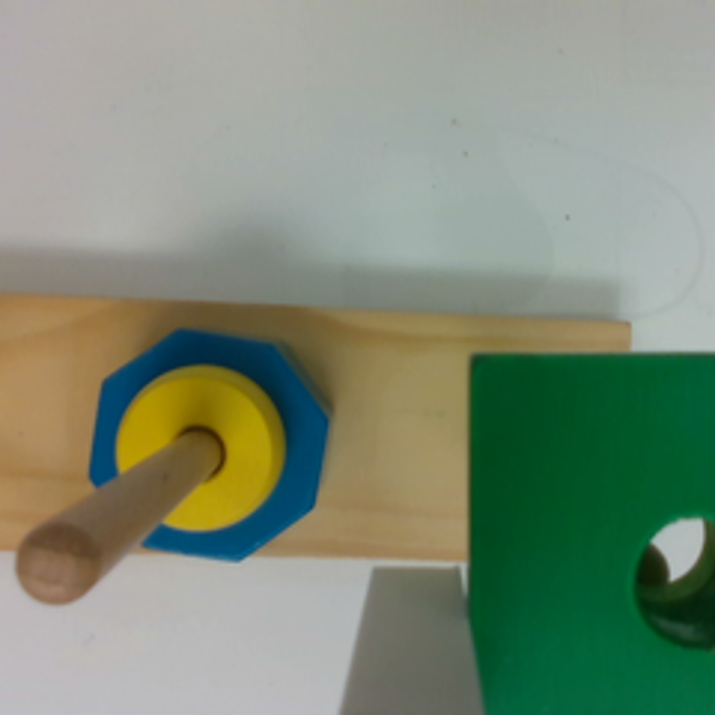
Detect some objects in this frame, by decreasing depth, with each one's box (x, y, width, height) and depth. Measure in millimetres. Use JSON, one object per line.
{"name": "blue octagonal block", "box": [89, 331, 242, 229], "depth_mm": 283}
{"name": "yellow round block", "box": [116, 366, 170, 164], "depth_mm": 264}

